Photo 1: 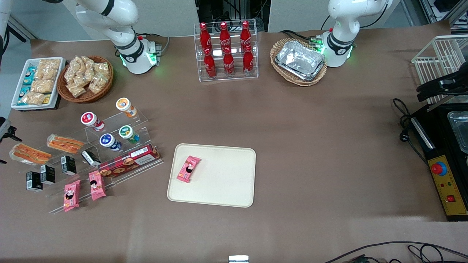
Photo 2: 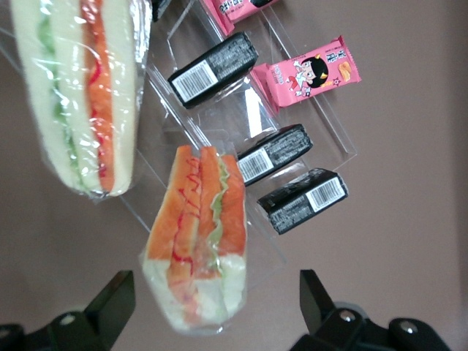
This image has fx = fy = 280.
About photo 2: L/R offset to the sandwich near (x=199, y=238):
0.009 m left
